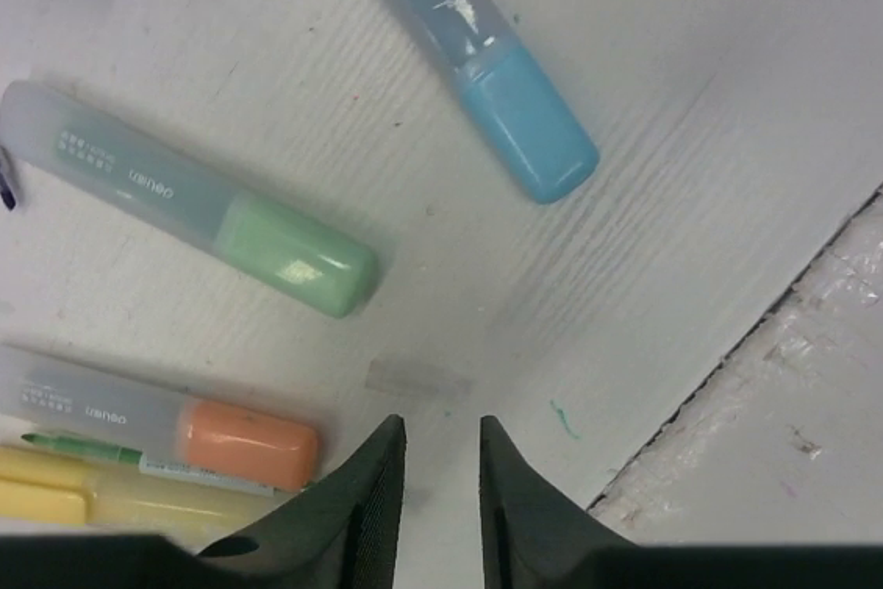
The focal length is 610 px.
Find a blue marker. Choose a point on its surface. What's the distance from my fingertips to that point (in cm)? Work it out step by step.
Where the fingertips would meet: at (435, 453), depth ≈ 14.8 cm
Blue marker: at (499, 91), depth ≈ 16.8 cm
Ahead = object depth − fingertip depth = 16.8 − 14.8 = 2.0 cm
Right of the fingertips ≈ 1.7 cm
Down from the fingertips ≈ -9.7 cm
Total distance = √(ahead² + right² + down²) = √(2.0² + 1.7² + (-9.7)²) = 10.0 cm
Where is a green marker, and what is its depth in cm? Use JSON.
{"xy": [196, 200], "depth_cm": 17.9}
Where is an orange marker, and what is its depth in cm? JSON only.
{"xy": [149, 419], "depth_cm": 20.1}
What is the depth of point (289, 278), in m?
0.184
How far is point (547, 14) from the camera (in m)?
0.177
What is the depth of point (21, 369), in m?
0.201
